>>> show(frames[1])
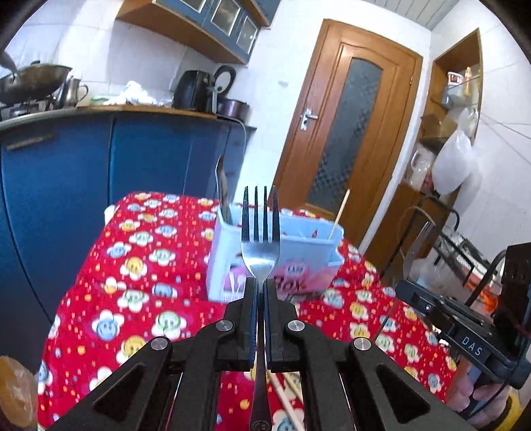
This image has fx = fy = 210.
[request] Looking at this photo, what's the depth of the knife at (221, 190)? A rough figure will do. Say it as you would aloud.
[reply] Twenty-four centimetres.
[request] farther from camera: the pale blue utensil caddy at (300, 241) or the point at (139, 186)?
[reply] The point at (139, 186).
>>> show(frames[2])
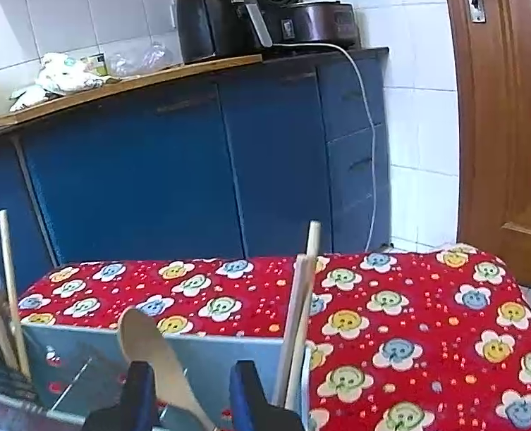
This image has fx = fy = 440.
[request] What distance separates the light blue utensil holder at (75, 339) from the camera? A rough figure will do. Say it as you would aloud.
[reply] Twenty-two centimetres.
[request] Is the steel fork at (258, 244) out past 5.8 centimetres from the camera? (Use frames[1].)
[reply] Yes.
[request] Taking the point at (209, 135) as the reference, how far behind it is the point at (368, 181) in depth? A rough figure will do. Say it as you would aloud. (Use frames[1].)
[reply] Forty-two centimetres.
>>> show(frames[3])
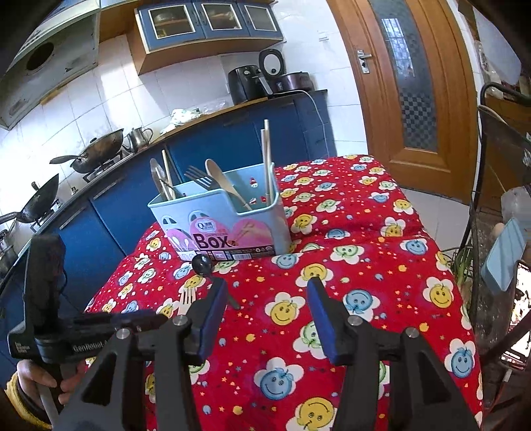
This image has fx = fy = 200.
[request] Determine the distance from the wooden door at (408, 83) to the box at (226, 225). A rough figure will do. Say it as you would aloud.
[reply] One hundred forty-one centimetres.
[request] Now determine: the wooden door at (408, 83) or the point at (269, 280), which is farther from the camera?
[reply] The wooden door at (408, 83).
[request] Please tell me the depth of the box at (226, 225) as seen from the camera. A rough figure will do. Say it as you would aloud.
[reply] Twenty-five centimetres.
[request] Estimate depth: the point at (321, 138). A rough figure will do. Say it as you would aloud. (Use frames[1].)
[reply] One hundred forty-seven centimetres.
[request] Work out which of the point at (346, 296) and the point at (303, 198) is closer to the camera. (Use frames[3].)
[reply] The point at (346, 296).
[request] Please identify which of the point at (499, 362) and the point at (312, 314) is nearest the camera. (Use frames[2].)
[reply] The point at (499, 362).
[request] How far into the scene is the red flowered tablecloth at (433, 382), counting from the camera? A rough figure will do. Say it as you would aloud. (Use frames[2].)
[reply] Twenty-nine centimetres.
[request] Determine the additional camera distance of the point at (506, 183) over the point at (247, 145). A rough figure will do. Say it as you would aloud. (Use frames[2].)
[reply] Twenty-two centimetres.
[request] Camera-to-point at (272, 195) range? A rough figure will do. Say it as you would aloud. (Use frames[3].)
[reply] Twenty-seven centimetres.
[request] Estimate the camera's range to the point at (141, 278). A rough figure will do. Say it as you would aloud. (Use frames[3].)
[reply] Thirty-one centimetres.
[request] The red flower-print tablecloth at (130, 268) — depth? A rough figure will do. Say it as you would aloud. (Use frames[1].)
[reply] Twenty-five centimetres.
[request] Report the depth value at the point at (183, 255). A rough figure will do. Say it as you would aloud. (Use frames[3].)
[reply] Thirty-one centimetres.
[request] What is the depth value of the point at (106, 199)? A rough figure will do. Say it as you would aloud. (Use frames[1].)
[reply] Fifty-six centimetres.
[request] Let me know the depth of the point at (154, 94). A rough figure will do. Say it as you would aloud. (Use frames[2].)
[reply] Eighty-four centimetres.
